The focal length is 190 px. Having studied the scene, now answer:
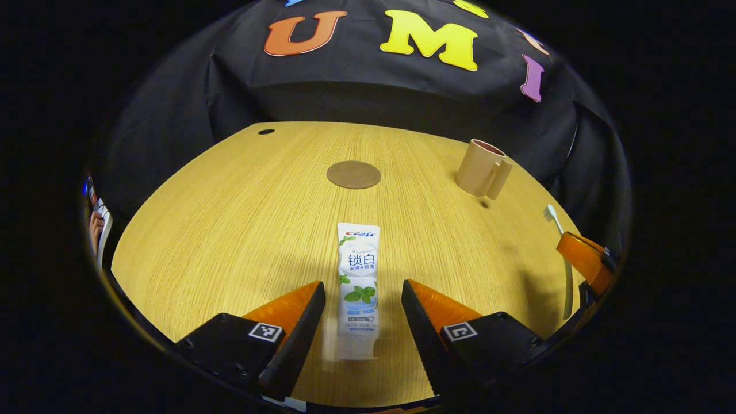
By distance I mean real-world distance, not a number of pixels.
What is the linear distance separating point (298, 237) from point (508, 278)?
0.26m

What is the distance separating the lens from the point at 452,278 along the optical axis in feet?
0.55

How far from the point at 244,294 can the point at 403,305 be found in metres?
0.14

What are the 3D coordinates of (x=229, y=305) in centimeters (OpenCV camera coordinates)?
(-12.5, 9.7, 11.4)

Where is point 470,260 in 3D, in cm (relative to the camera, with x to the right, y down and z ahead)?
(12.4, 6.5, 18.7)

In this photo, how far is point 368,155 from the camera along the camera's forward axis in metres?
0.37

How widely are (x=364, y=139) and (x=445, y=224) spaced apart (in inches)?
13.52

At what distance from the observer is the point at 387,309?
14.0cm

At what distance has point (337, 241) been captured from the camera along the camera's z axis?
0.19m

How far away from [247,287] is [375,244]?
13.8cm

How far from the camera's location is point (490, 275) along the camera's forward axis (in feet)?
0.56

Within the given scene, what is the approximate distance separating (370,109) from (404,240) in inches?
20.62

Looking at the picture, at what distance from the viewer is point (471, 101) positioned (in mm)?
456

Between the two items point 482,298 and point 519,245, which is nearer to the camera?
point 482,298

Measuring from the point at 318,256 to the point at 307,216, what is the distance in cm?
6.3

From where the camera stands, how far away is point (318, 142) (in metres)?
0.40

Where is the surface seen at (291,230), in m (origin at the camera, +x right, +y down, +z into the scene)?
(-0.083, 0.023, 0.195)

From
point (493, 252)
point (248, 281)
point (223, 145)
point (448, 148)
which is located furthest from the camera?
point (448, 148)

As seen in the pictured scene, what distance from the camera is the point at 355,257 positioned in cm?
16.5

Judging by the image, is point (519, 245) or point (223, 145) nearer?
point (519, 245)

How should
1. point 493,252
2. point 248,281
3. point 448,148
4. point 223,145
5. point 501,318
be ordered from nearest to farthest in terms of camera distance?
1. point 501,318
2. point 248,281
3. point 493,252
4. point 223,145
5. point 448,148

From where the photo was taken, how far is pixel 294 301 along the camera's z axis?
4.23 inches

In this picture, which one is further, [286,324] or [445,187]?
[445,187]
